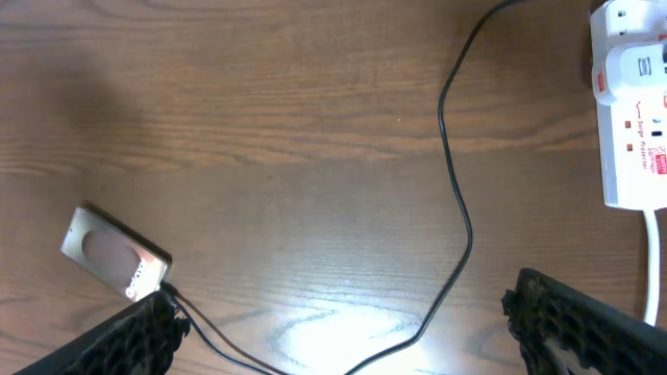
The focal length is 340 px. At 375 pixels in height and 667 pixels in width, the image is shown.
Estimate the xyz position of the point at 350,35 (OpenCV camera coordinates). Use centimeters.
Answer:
(2.5, -18.1, 40.6)

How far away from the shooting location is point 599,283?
344mm

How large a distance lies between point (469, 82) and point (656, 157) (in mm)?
185

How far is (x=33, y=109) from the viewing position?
0.504m

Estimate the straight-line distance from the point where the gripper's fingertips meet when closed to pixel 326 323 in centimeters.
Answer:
33.3

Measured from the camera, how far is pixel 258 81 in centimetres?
42.9

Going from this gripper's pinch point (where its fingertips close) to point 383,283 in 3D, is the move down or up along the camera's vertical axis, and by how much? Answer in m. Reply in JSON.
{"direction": "down", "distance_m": 0.078}

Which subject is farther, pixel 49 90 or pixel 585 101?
pixel 49 90

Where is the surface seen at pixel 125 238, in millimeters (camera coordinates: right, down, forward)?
(-276, 70, 454)

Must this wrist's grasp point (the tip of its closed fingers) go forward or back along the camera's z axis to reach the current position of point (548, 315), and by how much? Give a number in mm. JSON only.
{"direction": "back", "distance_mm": 18}

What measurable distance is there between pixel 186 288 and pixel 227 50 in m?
0.316

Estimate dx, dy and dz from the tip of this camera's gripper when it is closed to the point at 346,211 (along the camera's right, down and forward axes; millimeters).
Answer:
(19, -4, 306)

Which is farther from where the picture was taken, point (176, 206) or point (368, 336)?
point (176, 206)

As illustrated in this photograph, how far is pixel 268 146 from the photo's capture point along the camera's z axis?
0.424 metres

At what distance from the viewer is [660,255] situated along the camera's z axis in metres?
0.335

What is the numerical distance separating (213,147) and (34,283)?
1.139ft

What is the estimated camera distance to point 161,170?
45.5cm

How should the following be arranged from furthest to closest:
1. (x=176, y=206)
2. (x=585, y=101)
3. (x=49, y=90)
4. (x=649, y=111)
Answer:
(x=49, y=90), (x=176, y=206), (x=585, y=101), (x=649, y=111)

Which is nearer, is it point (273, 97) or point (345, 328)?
point (345, 328)

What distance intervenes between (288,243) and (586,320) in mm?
364

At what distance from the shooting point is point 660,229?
1.101 feet

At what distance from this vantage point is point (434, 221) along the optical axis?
0.380 m

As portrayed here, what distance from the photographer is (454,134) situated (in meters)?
0.377

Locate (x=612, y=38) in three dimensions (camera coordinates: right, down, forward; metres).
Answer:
(0.270, -0.142, 0.322)

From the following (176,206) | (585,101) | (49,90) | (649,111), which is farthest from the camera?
(49,90)

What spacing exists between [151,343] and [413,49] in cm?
39.1
